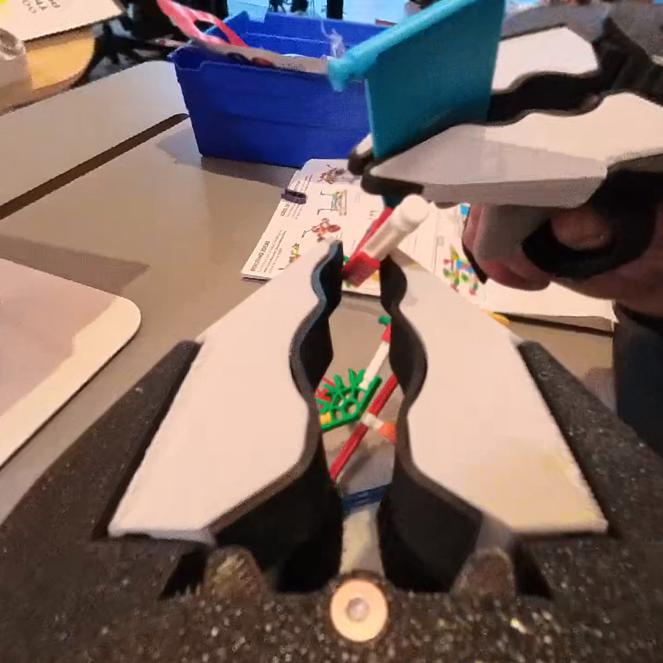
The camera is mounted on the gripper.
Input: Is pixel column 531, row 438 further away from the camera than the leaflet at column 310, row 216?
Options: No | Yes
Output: No
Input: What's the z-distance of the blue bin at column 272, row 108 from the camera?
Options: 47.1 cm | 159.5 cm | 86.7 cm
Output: 47.1 cm
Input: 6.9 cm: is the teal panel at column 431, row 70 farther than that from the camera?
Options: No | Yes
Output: Yes
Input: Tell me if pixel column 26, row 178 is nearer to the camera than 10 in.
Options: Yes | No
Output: No
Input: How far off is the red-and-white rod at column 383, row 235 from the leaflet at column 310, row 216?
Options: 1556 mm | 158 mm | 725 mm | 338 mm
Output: 338 mm
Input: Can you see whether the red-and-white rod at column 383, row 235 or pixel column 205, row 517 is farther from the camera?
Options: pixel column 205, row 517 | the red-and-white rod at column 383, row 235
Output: the red-and-white rod at column 383, row 235
